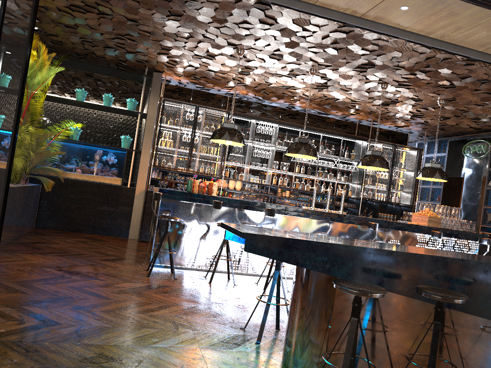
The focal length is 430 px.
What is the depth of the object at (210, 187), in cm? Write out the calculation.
Endpoints: (211, 178), (210, 195)
True span ≈ 26.7 cm
Apparent span = √((211 − 210)² + (195 − 178)²) = 17 px
Depth = focal length × true span ÷ apparent span = 430 × 26.7 ÷ 17 = 675.4 cm
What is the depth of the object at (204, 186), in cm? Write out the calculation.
Endpoints: (204, 178), (204, 194)
True span ≈ 26.0 cm
Apparent span = 194 − 178 = 16 px
Depth = focal length × true span ÷ apparent span = 430 × 26.0 ÷ 16 = 698.8 cm
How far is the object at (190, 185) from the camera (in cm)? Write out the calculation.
Endpoints: (190, 178), (188, 192)
True span ≈ 22.0 cm
Apparent span = √((190 − 188)² + (192 − 178)²) = 14 px
Depth = focal length × true span ÷ apparent span = 430 × 22.0 ÷ 14 = 675.7 cm
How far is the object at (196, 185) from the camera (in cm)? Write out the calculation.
Endpoints: (197, 179), (194, 193)
True span ≈ 23.5 cm
Apparent span = √((197 − 194)² + (193 − 179)²) = 14 px
Depth = focal length × true span ÷ apparent span = 430 × 23.5 ÷ 14 = 721.8 cm
